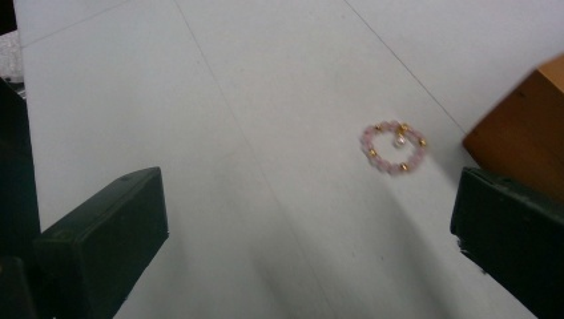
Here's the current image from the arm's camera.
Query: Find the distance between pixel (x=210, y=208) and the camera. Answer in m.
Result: 0.133 meters
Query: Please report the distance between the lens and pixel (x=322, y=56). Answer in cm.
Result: 15.9 centimeters
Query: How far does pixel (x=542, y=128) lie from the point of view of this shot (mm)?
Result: 91 millimeters
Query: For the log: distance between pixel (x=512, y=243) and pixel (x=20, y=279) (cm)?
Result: 10.3 centimeters
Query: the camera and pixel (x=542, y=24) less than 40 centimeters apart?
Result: yep
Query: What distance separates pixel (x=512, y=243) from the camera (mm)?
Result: 71 millimeters
